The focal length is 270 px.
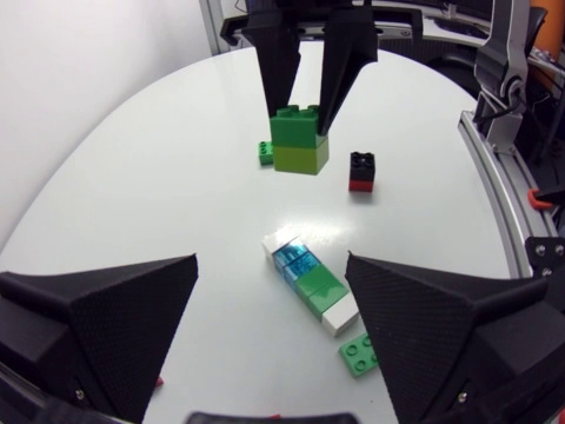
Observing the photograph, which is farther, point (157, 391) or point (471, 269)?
point (471, 269)

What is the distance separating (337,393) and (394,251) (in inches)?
6.27

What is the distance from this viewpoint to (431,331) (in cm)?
5.1

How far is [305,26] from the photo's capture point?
0.165 meters

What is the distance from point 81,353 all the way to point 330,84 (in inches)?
6.83

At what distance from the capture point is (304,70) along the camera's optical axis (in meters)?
0.609

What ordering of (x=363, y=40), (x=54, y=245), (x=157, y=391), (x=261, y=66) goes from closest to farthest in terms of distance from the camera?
(x=363, y=40) → (x=261, y=66) → (x=157, y=391) → (x=54, y=245)

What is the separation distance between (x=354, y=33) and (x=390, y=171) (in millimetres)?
246

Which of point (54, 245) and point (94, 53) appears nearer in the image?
point (54, 245)

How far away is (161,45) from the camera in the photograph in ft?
2.618

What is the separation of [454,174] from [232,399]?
0.393 metres

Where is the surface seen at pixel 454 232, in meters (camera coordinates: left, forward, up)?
(-0.208, 0.274, -0.028)

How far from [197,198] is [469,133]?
17.58 inches

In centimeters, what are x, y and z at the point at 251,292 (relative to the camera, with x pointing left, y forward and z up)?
(3.1, 26.5, -8.3)

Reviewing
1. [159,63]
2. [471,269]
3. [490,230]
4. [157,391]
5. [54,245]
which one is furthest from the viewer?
[159,63]

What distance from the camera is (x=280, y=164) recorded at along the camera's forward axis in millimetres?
181

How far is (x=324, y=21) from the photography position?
0.517ft

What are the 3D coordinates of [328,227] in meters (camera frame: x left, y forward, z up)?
(-0.053, 0.305, -0.019)

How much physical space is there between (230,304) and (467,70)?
42.78 inches

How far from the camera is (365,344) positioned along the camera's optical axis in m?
0.198

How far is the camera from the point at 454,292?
46mm

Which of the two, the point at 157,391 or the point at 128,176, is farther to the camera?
the point at 128,176

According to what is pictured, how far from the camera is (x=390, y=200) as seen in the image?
31.8cm
